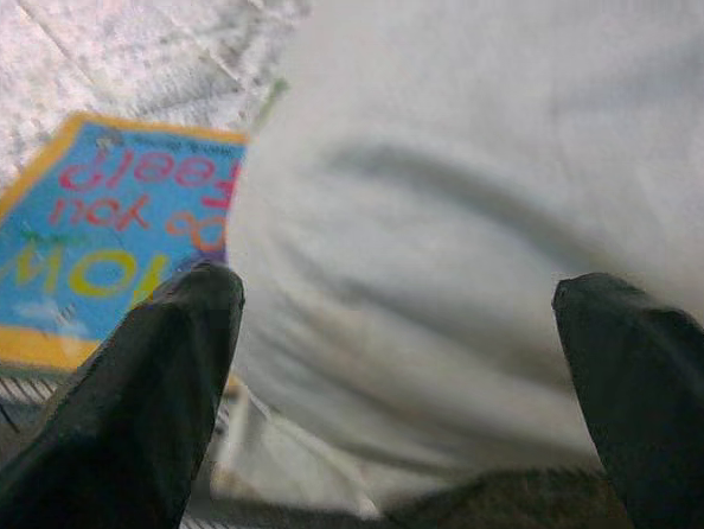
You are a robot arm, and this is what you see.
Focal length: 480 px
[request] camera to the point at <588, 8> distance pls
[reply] Close to 13.2 cm.
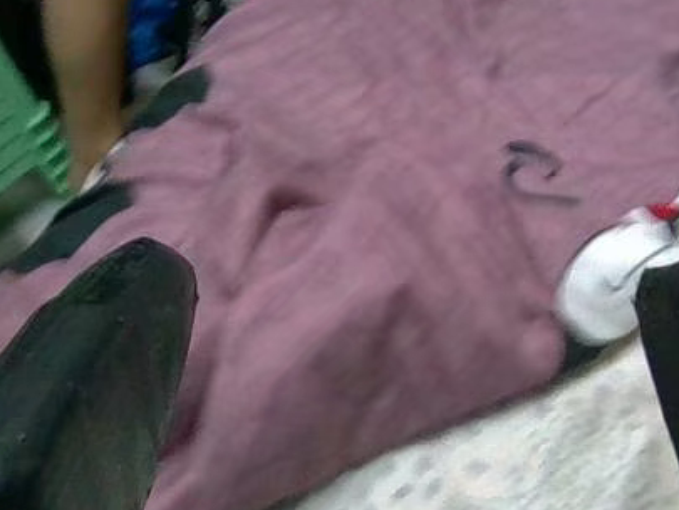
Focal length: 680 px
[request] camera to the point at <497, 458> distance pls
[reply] Close to 30.2 cm.
